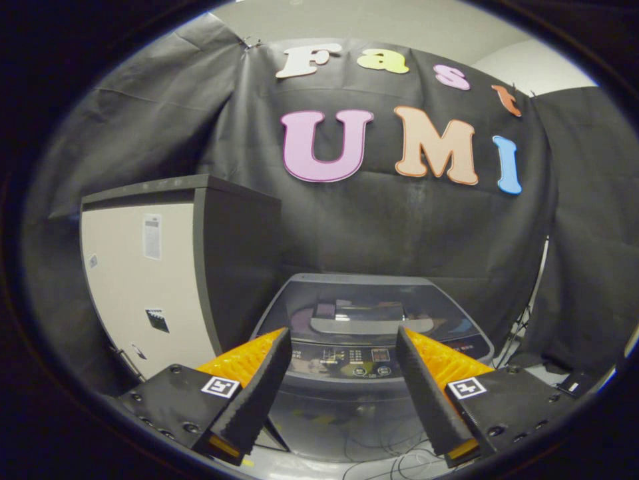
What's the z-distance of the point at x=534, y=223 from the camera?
594mm
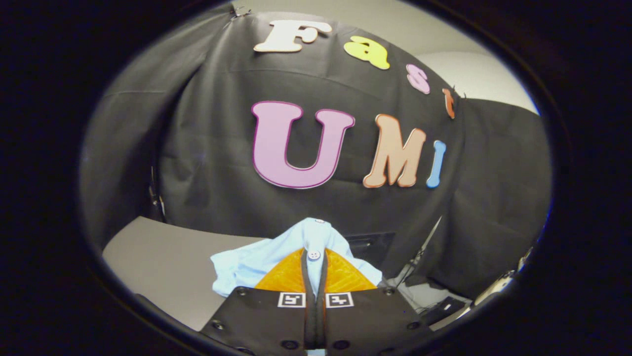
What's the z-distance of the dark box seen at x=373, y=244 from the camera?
438mm
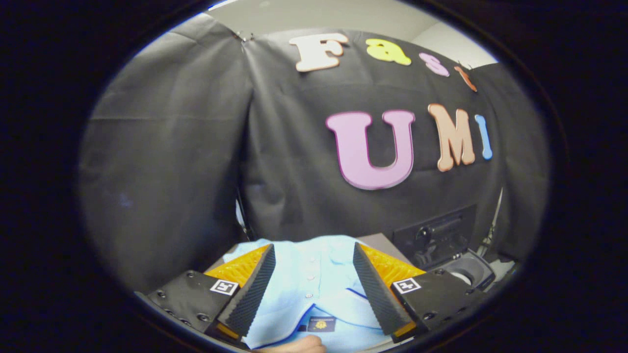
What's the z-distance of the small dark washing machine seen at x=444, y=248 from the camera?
355mm
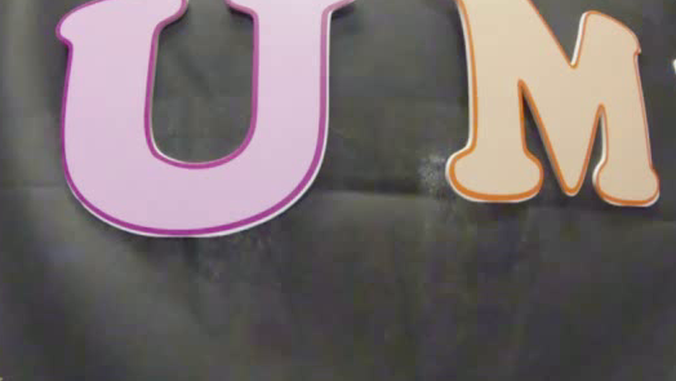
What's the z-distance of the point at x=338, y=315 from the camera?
292mm
